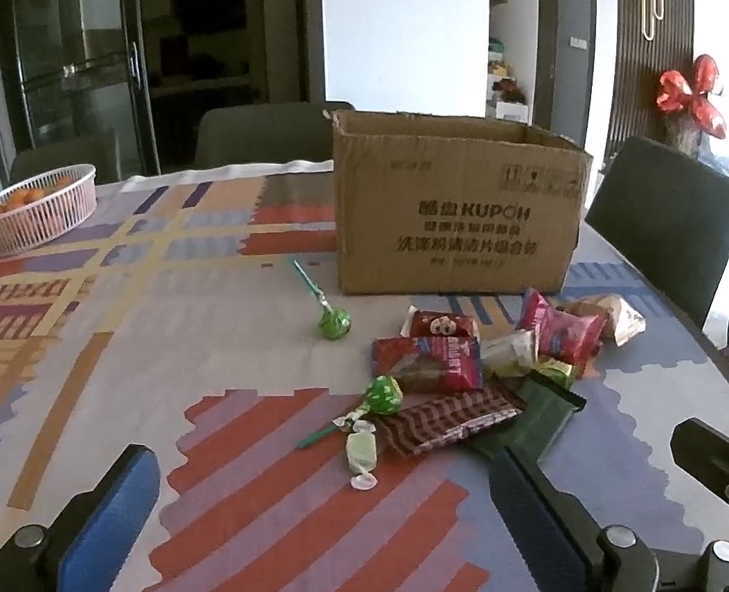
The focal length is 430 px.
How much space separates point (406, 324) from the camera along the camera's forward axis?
346 millimetres

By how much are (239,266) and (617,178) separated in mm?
853

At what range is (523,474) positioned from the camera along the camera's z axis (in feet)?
0.296

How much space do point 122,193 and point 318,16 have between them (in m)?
0.998

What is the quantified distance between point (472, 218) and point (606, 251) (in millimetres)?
284

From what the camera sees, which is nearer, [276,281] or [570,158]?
[570,158]

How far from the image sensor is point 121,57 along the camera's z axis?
132.3cm

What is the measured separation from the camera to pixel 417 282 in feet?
1.287

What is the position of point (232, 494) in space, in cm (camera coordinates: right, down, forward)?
(-7.5, 11.5, 21.9)

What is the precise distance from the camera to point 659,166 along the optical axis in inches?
28.98

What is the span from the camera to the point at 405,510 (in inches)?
8.52

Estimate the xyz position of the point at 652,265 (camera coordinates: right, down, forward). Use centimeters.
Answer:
(59.9, -7.6, 73.6)

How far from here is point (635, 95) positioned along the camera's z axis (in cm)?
204.9

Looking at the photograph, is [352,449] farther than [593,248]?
No

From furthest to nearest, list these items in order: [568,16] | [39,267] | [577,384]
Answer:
[568,16], [39,267], [577,384]

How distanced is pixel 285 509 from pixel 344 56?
1.486 metres

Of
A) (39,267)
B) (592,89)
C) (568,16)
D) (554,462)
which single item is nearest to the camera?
(554,462)

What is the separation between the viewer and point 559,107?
10.289ft

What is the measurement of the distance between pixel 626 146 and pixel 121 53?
1.769m

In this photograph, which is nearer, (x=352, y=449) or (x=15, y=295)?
(x=352, y=449)

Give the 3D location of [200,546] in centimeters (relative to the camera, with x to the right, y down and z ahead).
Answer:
(-8.6, 13.4, 18.8)

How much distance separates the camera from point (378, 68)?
1372mm

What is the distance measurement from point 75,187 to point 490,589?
2.340 feet
